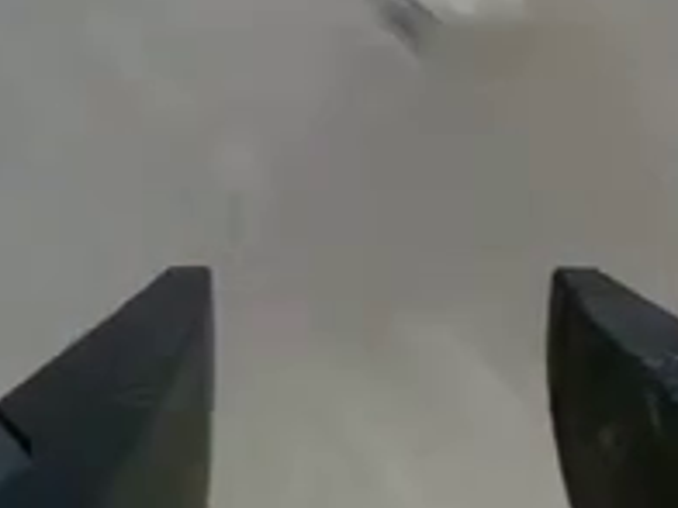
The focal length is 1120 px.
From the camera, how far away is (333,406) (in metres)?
0.199

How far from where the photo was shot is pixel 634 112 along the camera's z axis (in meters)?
0.184

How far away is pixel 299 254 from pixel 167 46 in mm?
43

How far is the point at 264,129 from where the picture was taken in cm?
19.4

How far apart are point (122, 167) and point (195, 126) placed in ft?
0.051

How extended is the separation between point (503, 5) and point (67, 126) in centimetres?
8.0

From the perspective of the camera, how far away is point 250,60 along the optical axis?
0.633 feet

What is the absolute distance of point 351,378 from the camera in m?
0.198

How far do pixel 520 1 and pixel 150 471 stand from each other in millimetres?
126

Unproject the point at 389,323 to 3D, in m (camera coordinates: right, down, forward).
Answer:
(0.008, 0.011, 0.195)

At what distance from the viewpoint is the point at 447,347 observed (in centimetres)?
19.4

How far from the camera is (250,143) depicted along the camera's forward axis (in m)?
0.195

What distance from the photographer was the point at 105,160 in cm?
20.0

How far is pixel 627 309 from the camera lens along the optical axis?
0.098 m

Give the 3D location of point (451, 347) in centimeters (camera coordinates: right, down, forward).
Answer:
(1.9, 1.5, 19.4)

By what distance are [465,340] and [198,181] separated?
2.11 inches

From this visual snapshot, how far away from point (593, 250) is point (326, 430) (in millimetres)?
55

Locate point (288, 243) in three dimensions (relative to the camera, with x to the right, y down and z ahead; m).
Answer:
(-0.009, -0.002, 0.196)
